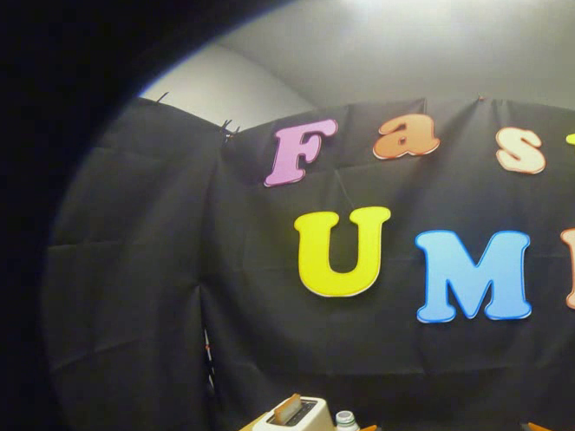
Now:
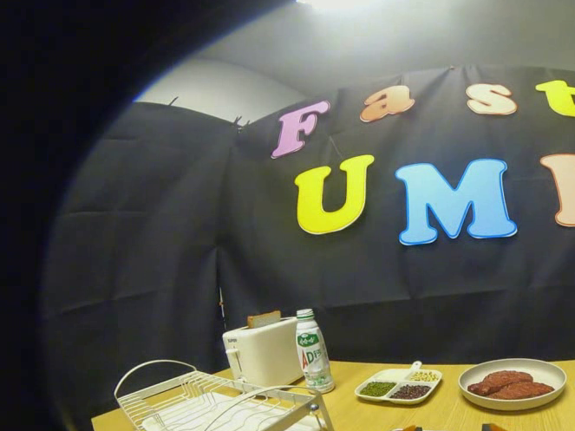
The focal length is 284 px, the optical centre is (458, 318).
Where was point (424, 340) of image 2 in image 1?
[433, 410]
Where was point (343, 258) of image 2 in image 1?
[353, 326]
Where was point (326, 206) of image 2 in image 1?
[334, 264]
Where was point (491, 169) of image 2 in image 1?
[514, 244]
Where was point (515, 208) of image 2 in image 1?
[531, 288]
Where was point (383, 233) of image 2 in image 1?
[397, 303]
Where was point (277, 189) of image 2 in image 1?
[273, 228]
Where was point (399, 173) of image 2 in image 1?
[419, 240]
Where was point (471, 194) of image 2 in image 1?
[492, 272]
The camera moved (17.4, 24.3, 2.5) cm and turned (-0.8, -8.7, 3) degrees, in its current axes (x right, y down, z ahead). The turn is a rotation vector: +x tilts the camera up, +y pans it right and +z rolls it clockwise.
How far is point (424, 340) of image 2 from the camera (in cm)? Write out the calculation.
Same point in image 1: (433, 410)
Lens distortion: too large to triangulate
Depth by eye ≈ 84.1 cm
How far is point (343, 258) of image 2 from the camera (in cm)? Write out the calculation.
Same point in image 1: (353, 326)
Lens distortion: too large to triangulate
Depth by eye ≈ 82.1 cm
